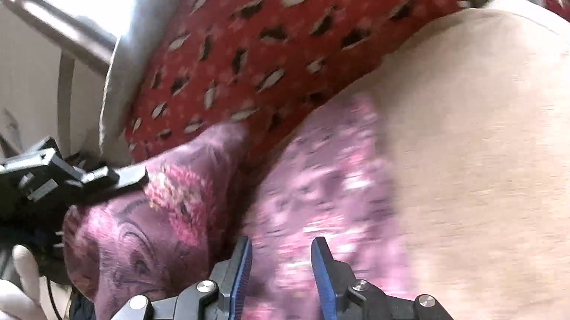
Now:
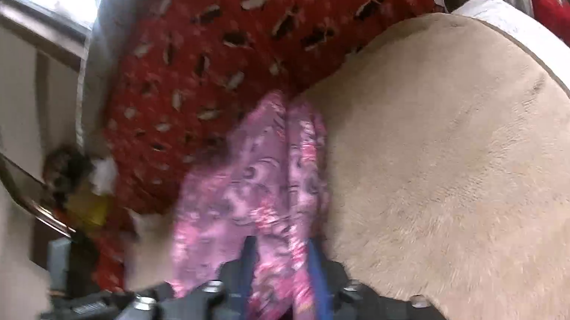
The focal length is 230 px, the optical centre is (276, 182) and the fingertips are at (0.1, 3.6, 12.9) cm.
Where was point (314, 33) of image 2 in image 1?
[353, 32]
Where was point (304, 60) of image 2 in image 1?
[344, 59]
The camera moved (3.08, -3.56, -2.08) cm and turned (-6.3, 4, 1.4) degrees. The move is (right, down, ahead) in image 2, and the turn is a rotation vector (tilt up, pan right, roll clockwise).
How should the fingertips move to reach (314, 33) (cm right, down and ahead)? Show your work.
Match in image 1: (353, 32)
Lens distortion: too large to triangulate
Depth by eye ≈ 24.8 cm
Right of the camera ≈ 4.9 cm
Down from the camera ≈ -19.3 cm
From the fingertips = (right, down, depth) − fingertips = (4.9, -19.3, 24.8) − (0.1, 3.6, 12.9) = (4.8, -22.9, 11.9) cm
Between the fingers? no
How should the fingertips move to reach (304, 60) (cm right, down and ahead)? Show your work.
Match in image 1: (344, 59)
Lens distortion: too large to triangulate
Depth by eye ≈ 28.2 cm
Right of the camera ≈ 3.9 cm
Down from the camera ≈ -16.8 cm
From the fingertips = (right, down, depth) − fingertips = (3.9, -16.8, 28.2) − (0.1, 3.6, 12.9) = (3.8, -20.4, 15.3) cm
Between the fingers? no
